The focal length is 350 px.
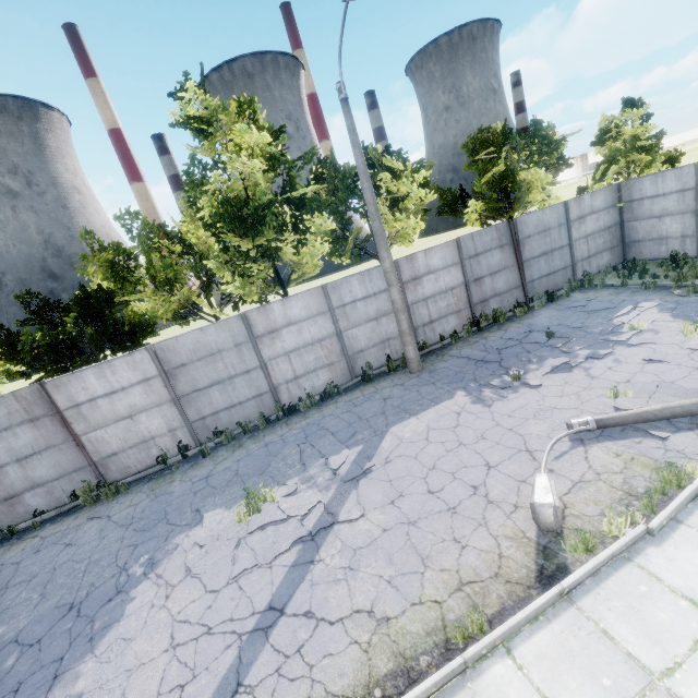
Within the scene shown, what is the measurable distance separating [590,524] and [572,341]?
7060 millimetres

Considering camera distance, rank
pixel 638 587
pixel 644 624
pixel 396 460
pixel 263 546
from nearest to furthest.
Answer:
pixel 644 624
pixel 638 587
pixel 263 546
pixel 396 460

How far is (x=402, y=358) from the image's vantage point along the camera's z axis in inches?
515

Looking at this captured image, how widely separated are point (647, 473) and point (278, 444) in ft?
27.2

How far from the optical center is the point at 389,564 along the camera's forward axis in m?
5.46

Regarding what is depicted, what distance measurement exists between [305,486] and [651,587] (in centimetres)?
595

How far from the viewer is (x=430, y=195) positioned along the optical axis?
64.4 feet

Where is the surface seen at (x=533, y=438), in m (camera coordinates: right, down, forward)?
(3.80, 1.85, 7.17)

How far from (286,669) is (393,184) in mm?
18108

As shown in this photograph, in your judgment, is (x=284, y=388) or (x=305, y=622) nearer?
(x=305, y=622)

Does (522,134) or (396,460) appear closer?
(396,460)

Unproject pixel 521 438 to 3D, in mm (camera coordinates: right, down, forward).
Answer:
(3606, 1877, 7281)

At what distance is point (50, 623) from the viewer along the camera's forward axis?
6.41 m

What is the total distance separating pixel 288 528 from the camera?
6770 mm

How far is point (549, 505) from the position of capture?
4918mm

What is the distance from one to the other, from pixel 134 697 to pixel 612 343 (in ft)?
41.2

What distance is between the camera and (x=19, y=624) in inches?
260

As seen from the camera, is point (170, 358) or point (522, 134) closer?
point (170, 358)

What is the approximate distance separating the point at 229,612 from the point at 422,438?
198 inches

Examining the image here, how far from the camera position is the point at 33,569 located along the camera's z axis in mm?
8086

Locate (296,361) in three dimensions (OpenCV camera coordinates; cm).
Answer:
(-187, 44, 1234)

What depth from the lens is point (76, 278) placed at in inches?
2461

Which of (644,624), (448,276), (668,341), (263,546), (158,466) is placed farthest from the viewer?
(448,276)
